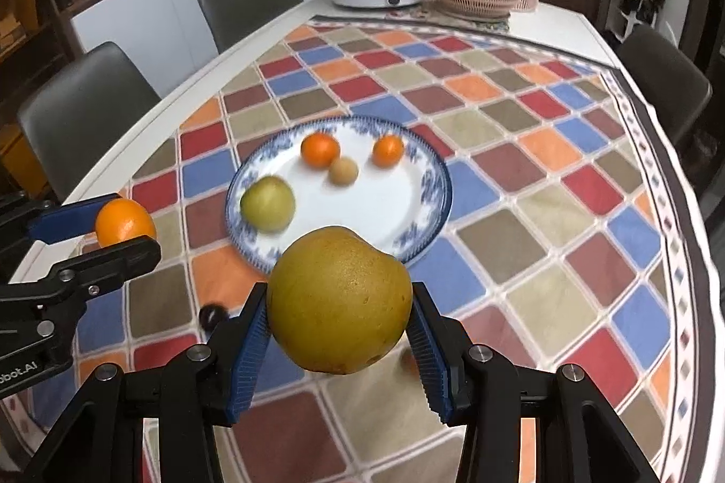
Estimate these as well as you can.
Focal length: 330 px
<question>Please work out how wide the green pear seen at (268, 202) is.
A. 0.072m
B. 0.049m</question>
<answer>B</answer>
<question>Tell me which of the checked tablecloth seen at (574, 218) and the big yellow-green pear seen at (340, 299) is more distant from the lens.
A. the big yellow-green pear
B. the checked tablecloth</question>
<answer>B</answer>
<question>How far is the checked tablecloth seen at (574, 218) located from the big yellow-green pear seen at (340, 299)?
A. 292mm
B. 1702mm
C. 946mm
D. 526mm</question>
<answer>A</answer>
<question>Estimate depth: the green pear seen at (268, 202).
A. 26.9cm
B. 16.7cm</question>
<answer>A</answer>
